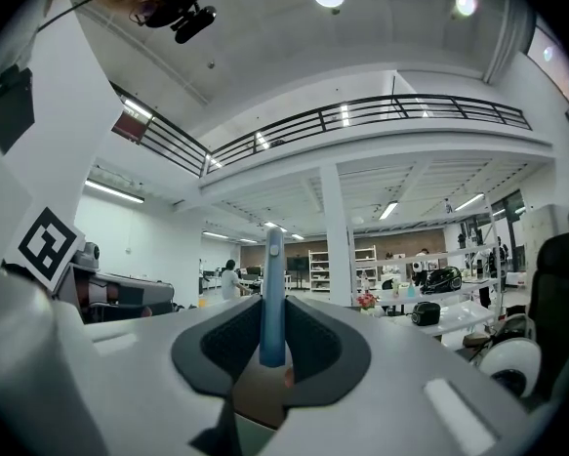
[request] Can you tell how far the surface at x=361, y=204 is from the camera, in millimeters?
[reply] The surface at x=361, y=204 sits about 3479 millimeters away.
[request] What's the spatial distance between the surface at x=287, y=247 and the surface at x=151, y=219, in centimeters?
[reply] It's about 549.4 centimeters.
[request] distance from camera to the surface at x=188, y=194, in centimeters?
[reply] I'd say 243.0 centimeters.
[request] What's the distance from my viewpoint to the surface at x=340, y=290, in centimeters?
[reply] About 137.5 centimeters.
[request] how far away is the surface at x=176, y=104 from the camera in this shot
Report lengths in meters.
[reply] 2.946 meters.
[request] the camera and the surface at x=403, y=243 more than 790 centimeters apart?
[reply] no
